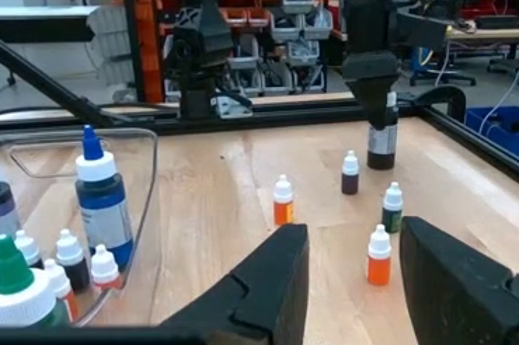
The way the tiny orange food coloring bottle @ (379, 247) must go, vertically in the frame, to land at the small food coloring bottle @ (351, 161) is up.
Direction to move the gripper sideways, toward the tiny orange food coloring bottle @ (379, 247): right.
